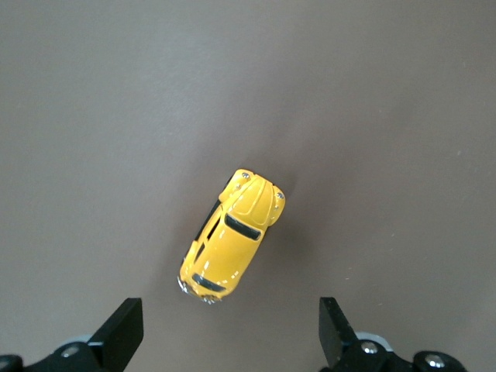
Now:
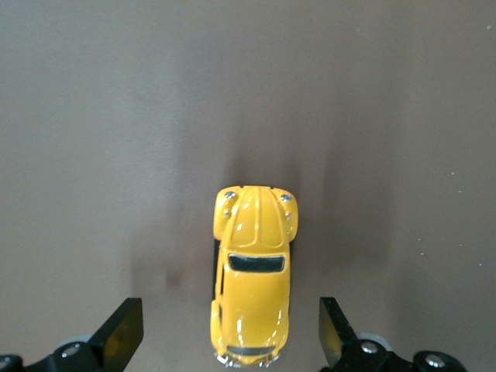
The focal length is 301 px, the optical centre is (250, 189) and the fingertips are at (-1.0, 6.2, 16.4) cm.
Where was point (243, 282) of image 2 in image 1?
[228, 236]
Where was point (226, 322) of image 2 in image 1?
[201, 258]
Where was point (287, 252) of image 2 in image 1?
[264, 231]
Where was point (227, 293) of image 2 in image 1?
[213, 238]
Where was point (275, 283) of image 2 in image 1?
[247, 246]
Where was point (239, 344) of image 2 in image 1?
[201, 275]
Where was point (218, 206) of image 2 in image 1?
[234, 179]
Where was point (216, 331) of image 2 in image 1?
[188, 262]
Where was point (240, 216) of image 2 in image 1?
[246, 193]
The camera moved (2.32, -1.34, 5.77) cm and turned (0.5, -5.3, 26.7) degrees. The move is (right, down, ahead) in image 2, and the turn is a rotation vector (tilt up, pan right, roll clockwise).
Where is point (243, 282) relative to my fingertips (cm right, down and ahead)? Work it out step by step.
In image 1: (228, 236)
Lens distortion: small
Corrected for the turn = (228, 236) rotated by (-0.5, 5.3, -26.7) degrees = (279, 237)
Disparity in y = 237 - 282 = -45 px
Pixels from centre = 237 - 189 = 48 px
Depth = (focal length * move down - pixels from centre * move ahead) / disparity = (301 * (-1.34) - 48 * 5.77) / (-45) = (-403.34 - 276.96) / (-45) = -680.3 / (-45) = 15.1 cm
Right of the camera = (x - centre x) * depth / focal length = (243 - 250) * 15.1 / 301 = -0.4 cm
Down from the camera = (y - centre y) * depth / focal length = (282 - 189) * 15.1 / 301 = 4.7 cm
From the fingertips = (right, down, depth) - fingertips = (-0.4, 4.7, 15.1) - (-1.0, 6.2, 16.4) = (0.6, -1.5, -1.3) cm
Would the fingertips close on that exact spot? maybe
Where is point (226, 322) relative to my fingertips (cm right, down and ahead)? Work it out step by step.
In image 1: (201, 258)
Lens distortion: small
Corrected for the turn = (201, 258) rotated by (-0.5, 5.3, -26.7) degrees = (265, 269)
Disparity in y = 269 - 322 = -53 px
Pixels from centre = 269 - 189 = 80 px
Depth = (focal length * move down - pixels from centre * move ahead) / disparity = (301 * (-1.34) - 80 * 5.77) / (-53) = (-403.34 - 461.6) / (-53) = -864.94 / (-53) = 16.3 cm
Right of the camera = (x - centre x) * depth / focal length = (226 - 250) * 16.3 / 301 = -1.3 cm
Down from the camera = (y - centre y) * depth / focal length = (322 - 189) * 16.3 / 301 = 7.2 cm
From the fingertips = (right, down, depth) - fingertips = (-1.3, 7.2, 16.3) - (-1.0, 6.2, 16.4) = (-0.3, 1.0, -0.1) cm
Would the fingertips close on that exact spot? maybe
